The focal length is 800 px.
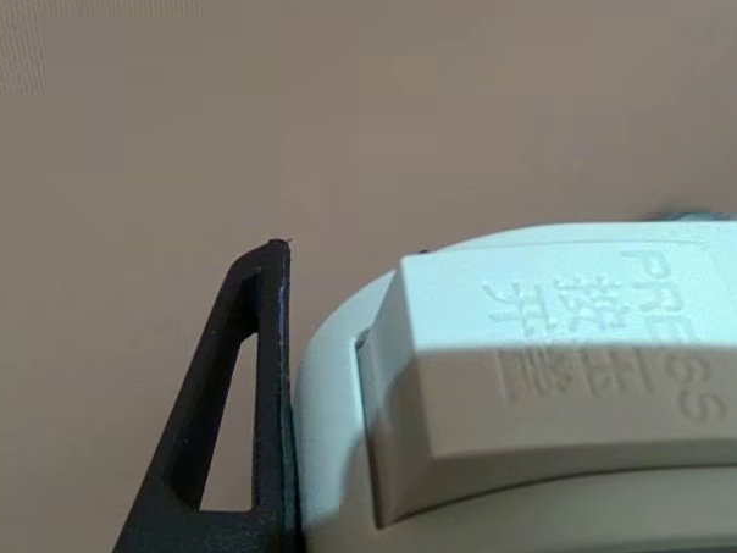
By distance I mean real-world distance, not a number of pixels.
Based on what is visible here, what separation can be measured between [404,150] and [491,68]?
4.5 cm

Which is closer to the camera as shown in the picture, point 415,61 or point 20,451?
point 415,61

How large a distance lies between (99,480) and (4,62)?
0.691 feet

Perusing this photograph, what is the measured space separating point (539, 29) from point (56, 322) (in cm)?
21.9

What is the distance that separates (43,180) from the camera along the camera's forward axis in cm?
26.9

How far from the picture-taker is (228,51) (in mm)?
269

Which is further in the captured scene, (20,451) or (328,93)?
(20,451)

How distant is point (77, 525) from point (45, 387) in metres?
0.10

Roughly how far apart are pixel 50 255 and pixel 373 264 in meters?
0.14

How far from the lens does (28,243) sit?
28.1cm

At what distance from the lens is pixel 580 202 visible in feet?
1.24

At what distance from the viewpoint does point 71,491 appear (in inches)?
14.46

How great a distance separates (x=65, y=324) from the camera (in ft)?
1.01

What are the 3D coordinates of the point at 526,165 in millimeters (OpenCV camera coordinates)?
(66, -47, 352)

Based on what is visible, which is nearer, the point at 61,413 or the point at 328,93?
the point at 328,93

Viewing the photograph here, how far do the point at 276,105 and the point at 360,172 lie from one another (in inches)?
1.90

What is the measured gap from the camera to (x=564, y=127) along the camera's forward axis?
1.138 ft

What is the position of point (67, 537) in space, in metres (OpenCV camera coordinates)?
(-0.154, 0.134, 0.386)

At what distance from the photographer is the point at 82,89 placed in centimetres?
25.6

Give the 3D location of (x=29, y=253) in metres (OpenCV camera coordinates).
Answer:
(-0.125, -0.009, 0.283)

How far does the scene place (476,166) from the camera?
1.118ft
